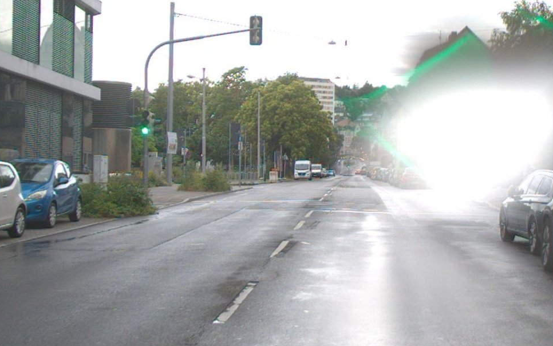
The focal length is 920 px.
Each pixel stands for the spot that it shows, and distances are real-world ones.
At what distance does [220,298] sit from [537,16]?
7264cm

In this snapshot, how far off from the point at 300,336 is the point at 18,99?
26.0 m

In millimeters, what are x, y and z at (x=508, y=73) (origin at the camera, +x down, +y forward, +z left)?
(-6485, 61678, -15726)

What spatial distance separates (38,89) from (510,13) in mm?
52992

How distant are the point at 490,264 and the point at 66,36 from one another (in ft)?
87.8

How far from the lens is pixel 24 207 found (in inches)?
769

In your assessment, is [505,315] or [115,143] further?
[115,143]

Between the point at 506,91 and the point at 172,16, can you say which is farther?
the point at 506,91

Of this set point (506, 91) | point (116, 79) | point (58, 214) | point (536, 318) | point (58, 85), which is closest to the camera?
point (536, 318)

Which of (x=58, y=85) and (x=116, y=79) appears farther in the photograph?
(x=116, y=79)

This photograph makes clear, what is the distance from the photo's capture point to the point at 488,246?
1743cm

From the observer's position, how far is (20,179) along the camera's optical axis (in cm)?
1927

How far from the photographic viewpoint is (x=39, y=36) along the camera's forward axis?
113 feet

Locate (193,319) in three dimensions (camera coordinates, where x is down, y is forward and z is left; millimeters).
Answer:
(1341, 9051, 785)

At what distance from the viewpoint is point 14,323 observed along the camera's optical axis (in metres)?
9.04

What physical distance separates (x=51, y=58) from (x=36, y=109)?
2.31 m

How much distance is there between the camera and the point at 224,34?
108ft

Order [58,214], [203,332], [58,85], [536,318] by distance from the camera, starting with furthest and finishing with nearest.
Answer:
[58,85]
[58,214]
[536,318]
[203,332]

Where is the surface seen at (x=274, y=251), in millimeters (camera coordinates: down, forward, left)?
(1247, 15436, 27)

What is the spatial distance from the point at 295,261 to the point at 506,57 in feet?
169

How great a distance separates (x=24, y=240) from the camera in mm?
18540

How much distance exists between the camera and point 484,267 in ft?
44.9

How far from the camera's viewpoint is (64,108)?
37.3 metres
